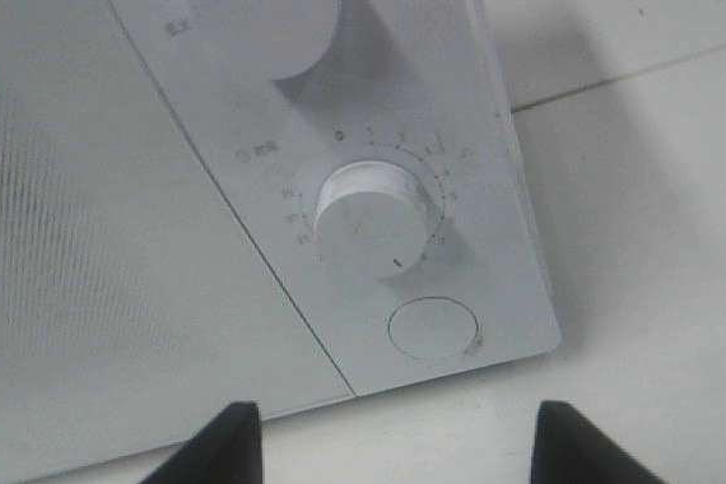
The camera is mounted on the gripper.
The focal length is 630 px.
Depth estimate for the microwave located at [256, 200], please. ~0.22 meters.
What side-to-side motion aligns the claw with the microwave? Left 0.05 meters.
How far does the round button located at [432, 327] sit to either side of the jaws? Right 0.02 meters.
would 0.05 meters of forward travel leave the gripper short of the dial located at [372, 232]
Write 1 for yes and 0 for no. 1
